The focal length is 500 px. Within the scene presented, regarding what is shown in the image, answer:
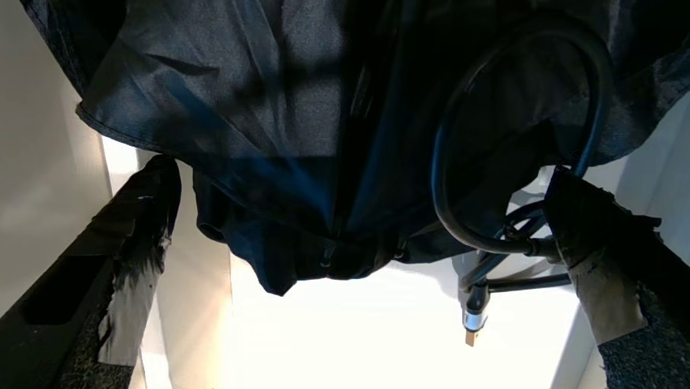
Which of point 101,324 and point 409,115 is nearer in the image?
point 101,324

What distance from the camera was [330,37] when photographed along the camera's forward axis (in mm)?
111

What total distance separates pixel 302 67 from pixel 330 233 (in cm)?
4.4

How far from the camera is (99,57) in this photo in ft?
0.427

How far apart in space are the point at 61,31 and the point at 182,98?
4.0 cm

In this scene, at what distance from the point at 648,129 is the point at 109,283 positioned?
0.492ft

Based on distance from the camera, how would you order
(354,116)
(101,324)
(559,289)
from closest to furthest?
(101,324) < (354,116) < (559,289)

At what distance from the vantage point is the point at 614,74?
5.18 inches

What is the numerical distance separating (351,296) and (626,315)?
0.517ft

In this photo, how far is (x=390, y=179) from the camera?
0.131 meters

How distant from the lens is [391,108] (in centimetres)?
11.9

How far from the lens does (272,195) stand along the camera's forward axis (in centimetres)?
12.7

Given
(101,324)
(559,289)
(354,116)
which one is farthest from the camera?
(559,289)

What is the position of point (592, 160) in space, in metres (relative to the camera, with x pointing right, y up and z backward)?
(0.078, 0.011, -0.159)

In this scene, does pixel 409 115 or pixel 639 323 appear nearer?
pixel 639 323

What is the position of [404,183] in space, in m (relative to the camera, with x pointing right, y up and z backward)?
(0.016, 0.003, -0.135)

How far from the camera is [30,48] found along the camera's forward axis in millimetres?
127

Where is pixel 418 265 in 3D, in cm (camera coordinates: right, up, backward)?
(3.3, -3.2, -22.5)

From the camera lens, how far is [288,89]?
115 mm

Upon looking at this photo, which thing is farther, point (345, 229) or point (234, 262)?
point (234, 262)

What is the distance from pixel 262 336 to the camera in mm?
263

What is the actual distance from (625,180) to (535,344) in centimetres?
8.9

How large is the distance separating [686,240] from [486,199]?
0.228 feet
